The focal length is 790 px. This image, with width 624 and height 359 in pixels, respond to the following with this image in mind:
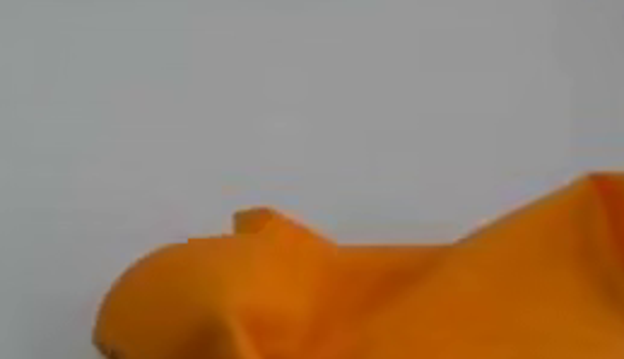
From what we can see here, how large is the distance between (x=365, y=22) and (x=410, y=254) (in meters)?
0.21

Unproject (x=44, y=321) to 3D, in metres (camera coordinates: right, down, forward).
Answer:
(-0.081, 0.043, 0.229)

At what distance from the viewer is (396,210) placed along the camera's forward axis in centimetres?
35.5

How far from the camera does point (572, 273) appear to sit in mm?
335

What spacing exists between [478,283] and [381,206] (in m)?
0.06

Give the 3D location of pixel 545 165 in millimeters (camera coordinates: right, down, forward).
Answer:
(124, -7, 451)

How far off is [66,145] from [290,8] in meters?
0.20

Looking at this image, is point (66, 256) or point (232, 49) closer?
point (66, 256)

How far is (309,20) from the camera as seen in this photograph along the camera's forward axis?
0.45 metres

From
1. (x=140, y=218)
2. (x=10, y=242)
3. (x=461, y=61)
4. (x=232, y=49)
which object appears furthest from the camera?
(x=461, y=61)

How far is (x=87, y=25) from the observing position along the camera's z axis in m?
0.35

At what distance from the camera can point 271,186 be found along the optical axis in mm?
327

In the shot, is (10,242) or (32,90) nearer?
(10,242)

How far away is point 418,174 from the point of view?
0.39 meters

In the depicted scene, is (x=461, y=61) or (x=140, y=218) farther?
(x=461, y=61)

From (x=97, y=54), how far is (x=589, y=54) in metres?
0.39

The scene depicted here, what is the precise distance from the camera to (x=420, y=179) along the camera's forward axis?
382 mm

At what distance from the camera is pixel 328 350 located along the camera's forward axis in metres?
0.27

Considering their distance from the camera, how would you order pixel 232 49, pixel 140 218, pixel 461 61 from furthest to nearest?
pixel 461 61 > pixel 232 49 > pixel 140 218

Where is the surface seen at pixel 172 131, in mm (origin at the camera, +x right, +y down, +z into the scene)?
(-58, -20, 323)

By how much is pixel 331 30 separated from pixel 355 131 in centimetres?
9.0

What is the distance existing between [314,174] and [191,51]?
86 millimetres

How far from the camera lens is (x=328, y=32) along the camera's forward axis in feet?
1.48
